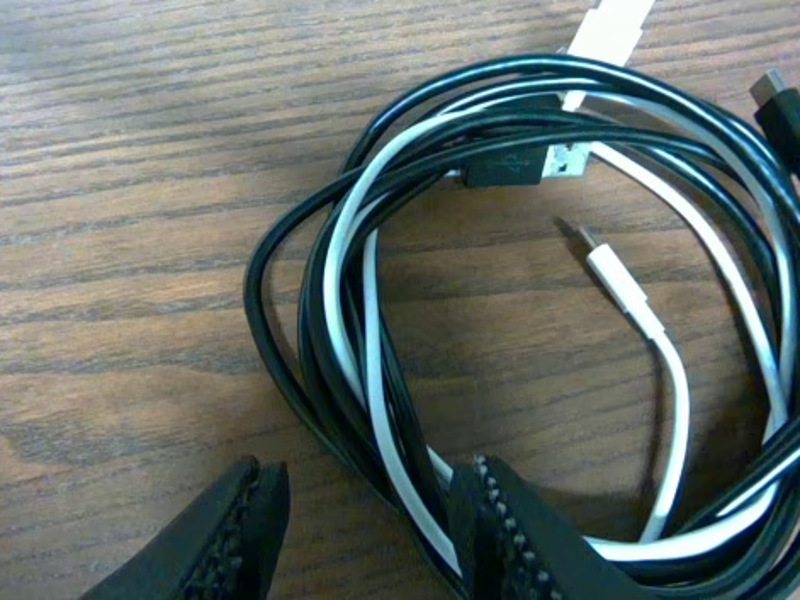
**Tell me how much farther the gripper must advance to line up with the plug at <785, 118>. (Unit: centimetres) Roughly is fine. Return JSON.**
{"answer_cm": 7}

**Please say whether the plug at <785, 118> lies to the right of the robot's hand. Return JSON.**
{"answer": true}

